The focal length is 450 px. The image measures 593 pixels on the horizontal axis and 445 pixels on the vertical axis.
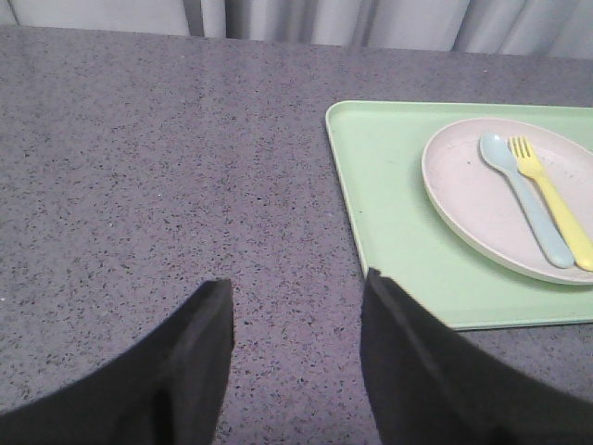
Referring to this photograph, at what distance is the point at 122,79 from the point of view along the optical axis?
19.19 inches

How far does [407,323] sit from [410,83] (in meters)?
0.505

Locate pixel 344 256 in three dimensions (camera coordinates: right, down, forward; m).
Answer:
(0.038, 0.044, 0.365)

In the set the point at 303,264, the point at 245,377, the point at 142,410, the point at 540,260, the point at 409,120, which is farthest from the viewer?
the point at 409,120

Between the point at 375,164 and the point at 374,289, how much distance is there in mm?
343

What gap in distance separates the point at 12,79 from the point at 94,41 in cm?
10.4

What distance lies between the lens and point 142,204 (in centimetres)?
37.5

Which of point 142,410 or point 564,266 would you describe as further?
point 564,266

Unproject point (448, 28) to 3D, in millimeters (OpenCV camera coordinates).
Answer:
(200, -228, 603)

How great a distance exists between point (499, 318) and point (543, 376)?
0.046m

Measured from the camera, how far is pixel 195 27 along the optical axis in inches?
22.51

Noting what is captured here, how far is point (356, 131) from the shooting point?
0.474 m

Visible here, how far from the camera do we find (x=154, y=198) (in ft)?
1.249

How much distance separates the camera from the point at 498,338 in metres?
0.331

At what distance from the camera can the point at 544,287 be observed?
36.5 cm

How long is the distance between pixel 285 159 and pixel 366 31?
27.2 centimetres

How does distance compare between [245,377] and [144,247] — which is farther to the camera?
[144,247]

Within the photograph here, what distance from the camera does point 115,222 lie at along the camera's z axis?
0.359 meters

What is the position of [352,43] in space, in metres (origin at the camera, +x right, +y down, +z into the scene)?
(0.074, -0.213, 0.612)

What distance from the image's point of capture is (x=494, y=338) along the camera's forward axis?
331mm

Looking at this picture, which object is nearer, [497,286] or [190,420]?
[190,420]

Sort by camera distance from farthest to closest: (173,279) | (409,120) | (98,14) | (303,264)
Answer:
(98,14), (409,120), (303,264), (173,279)

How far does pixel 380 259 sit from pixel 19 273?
26.5 centimetres
